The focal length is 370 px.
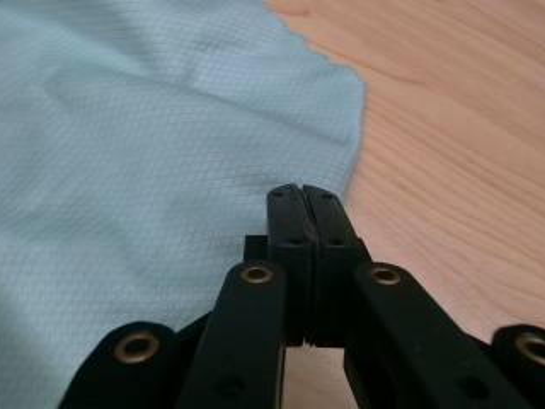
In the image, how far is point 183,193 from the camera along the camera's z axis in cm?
11.6

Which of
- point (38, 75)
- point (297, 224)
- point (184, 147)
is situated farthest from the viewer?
point (38, 75)

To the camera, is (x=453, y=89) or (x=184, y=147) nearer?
(x=184, y=147)

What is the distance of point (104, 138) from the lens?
0.407ft

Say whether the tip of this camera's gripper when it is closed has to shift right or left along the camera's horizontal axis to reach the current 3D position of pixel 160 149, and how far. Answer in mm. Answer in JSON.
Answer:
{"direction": "left", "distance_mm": 44}

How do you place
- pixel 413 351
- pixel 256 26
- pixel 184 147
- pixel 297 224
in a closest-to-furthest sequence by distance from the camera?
pixel 413 351
pixel 297 224
pixel 184 147
pixel 256 26

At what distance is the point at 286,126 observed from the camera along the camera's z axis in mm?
135

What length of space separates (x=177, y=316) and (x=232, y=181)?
4.4 cm

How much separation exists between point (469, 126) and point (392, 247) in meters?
0.072

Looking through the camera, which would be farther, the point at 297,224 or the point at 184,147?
the point at 184,147

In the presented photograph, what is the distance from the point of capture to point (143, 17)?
0.513 ft

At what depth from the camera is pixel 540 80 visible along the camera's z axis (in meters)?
0.182

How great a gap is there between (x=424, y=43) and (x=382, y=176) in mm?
82

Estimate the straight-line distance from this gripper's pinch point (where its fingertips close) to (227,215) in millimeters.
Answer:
22

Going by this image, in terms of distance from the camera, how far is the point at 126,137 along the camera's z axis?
0.405ft

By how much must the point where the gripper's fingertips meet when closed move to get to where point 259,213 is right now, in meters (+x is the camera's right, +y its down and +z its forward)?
(-0.012, -0.006, 0.004)

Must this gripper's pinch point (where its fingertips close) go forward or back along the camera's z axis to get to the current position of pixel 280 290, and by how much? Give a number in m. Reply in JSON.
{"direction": "back", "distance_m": 0.045}

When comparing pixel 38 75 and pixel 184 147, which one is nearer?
pixel 184 147

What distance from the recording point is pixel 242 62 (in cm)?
15.9

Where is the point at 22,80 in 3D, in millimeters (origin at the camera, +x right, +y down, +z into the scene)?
(-98, -49, 143)

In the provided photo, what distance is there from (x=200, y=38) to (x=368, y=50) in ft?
0.259

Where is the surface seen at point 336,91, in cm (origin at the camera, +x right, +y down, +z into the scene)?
(2.7, -4.8, 15.8)

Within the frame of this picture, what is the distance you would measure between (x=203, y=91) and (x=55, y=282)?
0.091 metres

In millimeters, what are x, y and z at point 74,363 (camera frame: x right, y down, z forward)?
(-49, 40, 91)

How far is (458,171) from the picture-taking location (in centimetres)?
15.4

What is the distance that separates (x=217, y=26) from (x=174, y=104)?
56 mm

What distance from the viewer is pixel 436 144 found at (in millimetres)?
158
